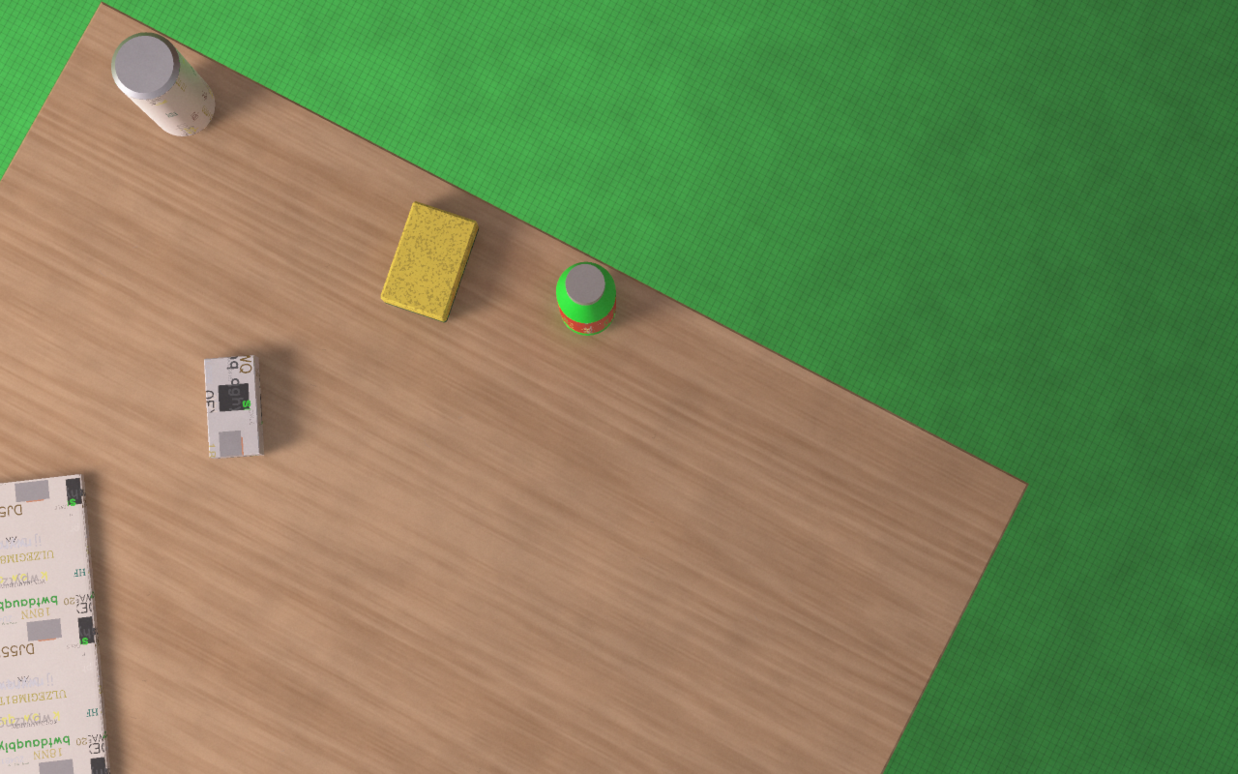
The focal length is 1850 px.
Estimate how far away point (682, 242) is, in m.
2.287
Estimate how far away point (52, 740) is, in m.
1.495
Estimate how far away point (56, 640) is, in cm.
150.2
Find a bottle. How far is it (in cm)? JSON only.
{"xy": [586, 298], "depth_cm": 139.9}
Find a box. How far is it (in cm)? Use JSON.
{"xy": [234, 406], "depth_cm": 150.8}
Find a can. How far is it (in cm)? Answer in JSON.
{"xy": [162, 83], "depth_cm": 141.7}
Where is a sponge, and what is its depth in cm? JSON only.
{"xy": [429, 261], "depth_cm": 151.5}
